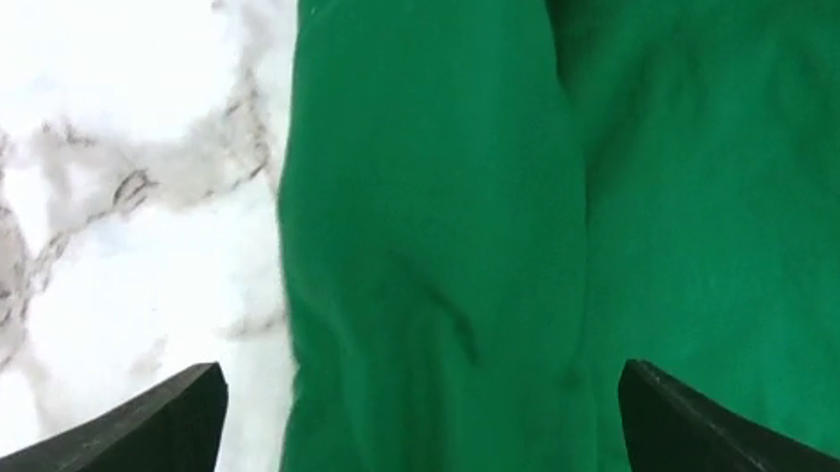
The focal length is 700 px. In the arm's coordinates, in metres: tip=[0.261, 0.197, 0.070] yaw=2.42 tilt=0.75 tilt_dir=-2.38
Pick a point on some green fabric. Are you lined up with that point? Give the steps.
Green fabric: pixel (608, 131)
Going straight down, the gripper lands at: (416, 359)
Gap right in the image ≈ 0.057 m
Gap up in the image ≈ 0.057 m
Image right, in the arm's axes = (cos(yaw), sin(yaw)) = (cos(2.42), sin(2.42)) = (-0.751, 0.661)
Image up, in the arm's axes = (-sin(yaw), cos(yaw)) = (-0.661, -0.751)
Move = gap right · image right + gap up · image up = 0.057 · (-0.751, 0.661) + 0.057 · (-0.661, -0.751) = (-0.080, -0.005) m
Goal = tip + move = (0.261, 0.197) + (-0.080, -0.005) = (0.181, 0.192) m
Length of the move = √((-0.080)² + (-0.005)²) = 0.080 m
Lined up (within 0.02 m)? 0.080 ≥ 0.02, so no
